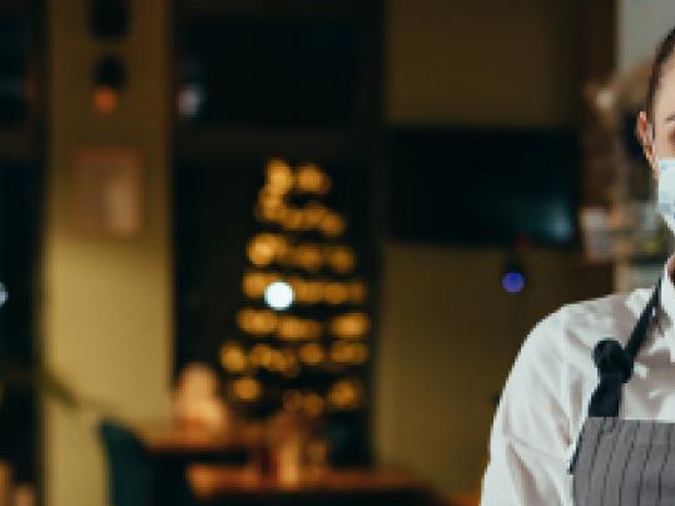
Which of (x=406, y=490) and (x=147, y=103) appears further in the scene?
(x=147, y=103)

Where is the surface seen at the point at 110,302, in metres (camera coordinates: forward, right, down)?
(10.34, -1.37, 0.30)

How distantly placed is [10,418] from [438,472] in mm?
2660

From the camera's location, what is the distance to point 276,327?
10.8 m

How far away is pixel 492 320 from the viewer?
33.8 feet

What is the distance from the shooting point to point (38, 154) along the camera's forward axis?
10.3 metres

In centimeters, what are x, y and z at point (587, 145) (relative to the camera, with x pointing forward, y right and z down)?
(932, 140, -60)

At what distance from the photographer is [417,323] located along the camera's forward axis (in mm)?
10286

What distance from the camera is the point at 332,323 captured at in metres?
10.8

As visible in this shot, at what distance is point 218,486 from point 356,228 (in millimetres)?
3412

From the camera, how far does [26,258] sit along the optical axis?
10690 mm

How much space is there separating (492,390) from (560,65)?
2.06 m

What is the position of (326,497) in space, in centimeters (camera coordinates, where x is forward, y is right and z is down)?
(657, -4, 96)

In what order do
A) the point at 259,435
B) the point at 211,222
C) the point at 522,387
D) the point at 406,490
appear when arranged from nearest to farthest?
1. the point at 522,387
2. the point at 406,490
3. the point at 259,435
4. the point at 211,222

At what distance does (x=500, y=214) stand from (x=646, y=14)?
4.65 meters

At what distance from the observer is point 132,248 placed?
34.0 feet

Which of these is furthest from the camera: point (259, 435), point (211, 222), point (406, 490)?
point (211, 222)

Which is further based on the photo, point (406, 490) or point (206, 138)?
point (206, 138)

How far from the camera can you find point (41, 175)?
10339 millimetres

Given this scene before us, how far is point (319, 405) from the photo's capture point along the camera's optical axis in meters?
10.8

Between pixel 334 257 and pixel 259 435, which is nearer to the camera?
pixel 259 435

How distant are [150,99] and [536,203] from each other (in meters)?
2.44

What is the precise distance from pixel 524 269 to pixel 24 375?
3174mm
